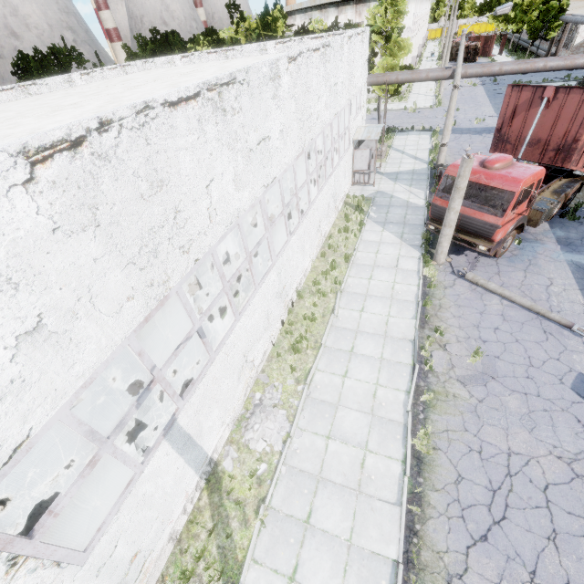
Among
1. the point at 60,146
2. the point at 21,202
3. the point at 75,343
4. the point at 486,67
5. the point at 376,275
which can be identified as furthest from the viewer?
the point at 486,67

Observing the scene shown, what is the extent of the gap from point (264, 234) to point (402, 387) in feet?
20.7

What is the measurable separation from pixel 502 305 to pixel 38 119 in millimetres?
17324

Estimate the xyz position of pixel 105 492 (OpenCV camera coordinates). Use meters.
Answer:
(-4.93, 5.29, 7.71)

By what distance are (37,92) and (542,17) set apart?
196ft

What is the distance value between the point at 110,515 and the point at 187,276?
4321 mm

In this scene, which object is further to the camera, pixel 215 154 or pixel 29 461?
pixel 29 461

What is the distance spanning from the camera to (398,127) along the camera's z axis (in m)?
28.8

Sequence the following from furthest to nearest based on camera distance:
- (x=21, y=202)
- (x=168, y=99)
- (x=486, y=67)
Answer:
(x=486, y=67) > (x=168, y=99) > (x=21, y=202)

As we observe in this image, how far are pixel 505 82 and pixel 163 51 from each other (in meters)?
41.9

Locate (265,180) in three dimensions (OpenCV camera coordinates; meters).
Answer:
(-0.76, -3.17, 8.27)

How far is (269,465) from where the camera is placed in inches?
307

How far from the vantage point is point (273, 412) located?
8750 millimetres

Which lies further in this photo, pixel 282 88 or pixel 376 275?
pixel 376 275

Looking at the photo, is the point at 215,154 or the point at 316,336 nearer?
the point at 215,154

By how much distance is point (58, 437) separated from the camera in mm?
8992

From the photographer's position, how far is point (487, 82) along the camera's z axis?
3881 cm

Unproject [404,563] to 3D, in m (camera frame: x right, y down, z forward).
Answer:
(2.37, 5.70, 6.13)

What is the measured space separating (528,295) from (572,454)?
232 inches

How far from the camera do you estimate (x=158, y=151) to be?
4.72 m

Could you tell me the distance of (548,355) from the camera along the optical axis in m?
9.19

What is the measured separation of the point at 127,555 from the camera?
5.43 metres

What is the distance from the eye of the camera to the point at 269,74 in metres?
7.63
